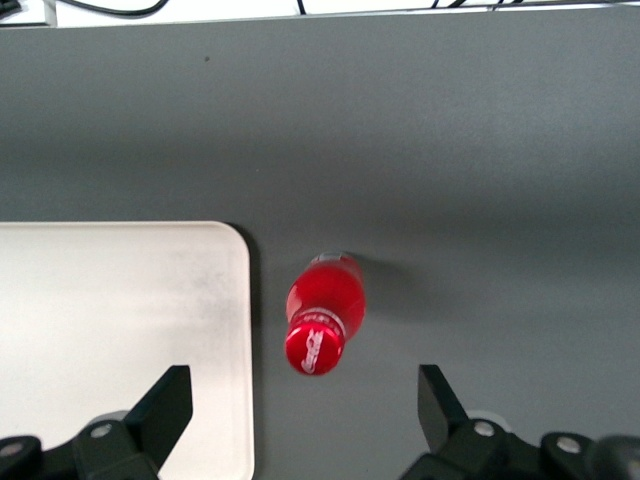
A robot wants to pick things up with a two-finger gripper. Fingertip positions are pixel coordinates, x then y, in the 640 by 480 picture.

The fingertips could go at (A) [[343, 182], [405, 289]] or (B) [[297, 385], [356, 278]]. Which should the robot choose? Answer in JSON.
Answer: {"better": "B", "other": "misses"}

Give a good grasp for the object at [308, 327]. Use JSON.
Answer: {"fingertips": [[274, 304], [368, 325]]}

